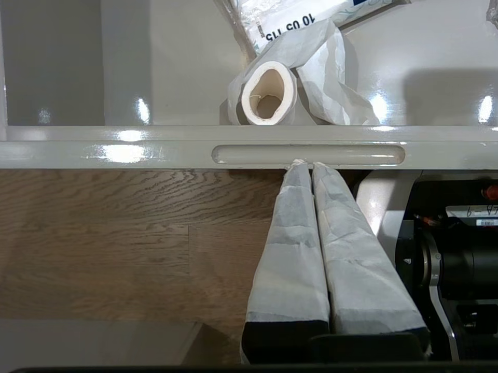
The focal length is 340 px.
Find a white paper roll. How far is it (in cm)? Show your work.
Pixel: (268, 99)
Endpoints: (242, 92), (296, 92)
Size in pixels = 296 - 242 = 54 px
Real size ≈ 5.2 cm
Depth = focal length × real size / size in pixels = 340 × 5.2 / 54 = 32.7 cm
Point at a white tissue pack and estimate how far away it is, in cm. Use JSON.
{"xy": [271, 17], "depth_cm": 37.6}
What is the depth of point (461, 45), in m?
0.411
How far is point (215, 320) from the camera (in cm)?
85.0
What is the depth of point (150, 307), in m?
0.851
